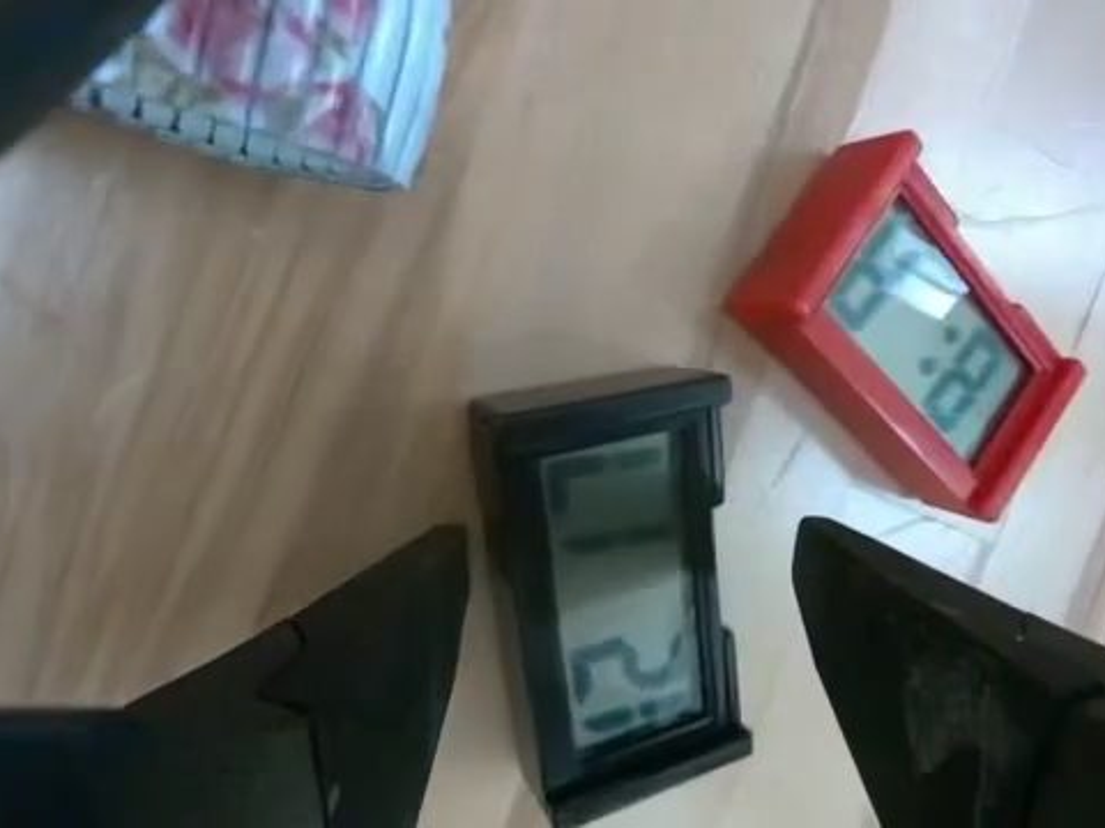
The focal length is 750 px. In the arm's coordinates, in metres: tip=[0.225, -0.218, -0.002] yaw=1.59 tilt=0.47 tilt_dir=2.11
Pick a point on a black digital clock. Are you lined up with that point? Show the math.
Black digital clock: pixel (613, 587)
Spot straight below the gripper: (640, 550)
Offset right in the picture: about -0.005 m
Offset up in the picture: about -0.004 m
Picture right, in the arm's axes = (cos(yaw), sin(yaw)) = (cos(1.59), sin(1.59)) = (-0.019, 1.000)
Picture up, in the arm's axes = (-sin(yaw), cos(yaw)) = (-1.000, -0.019)
Move = offset right * picture right + offset up * picture up = -0.005 * (-0.019, 1.000) + (-0.004) * (-1.000, -0.019) = (0.004, -0.005) m
Goal = tip + move = (0.225, -0.218) + (0.004, -0.005) = (0.229, -0.223) m
Distance to move = sqrt(0.004^2 + (-0.005)^2) = 0.006 m
Lined up (within 0.02 m)? 0.006 < 0.02, so yes
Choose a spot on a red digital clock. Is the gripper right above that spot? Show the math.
Red digital clock: pixel (908, 323)
Spot straight below the gripper: (640, 550)
Offset right in the picture: about 0.051 m
Offset up in the picture: about 0.033 m
Picture right, in the arm's axes = (cos(yaw), sin(yaw)) = (cos(1.59), sin(1.59)) = (-0.019, 1.000)
Picture up, in the arm's axes = (-sin(yaw), cos(yaw)) = (-1.000, -0.019)
Move = offset right * picture right + offset up * picture up = 0.051 * (-0.019, 1.000) + 0.033 * (-1.000, -0.019) = (-0.034, 0.050) m
Goal = tip + move = (0.225, -0.218) + (-0.034, 0.050) = (0.191, -0.168) m
Distance to move = sqrt((-0.034)^2 + 0.050^2) = 0.060 m
Lined up (within 0.02 m)? 0.060 >= 0.02, so no
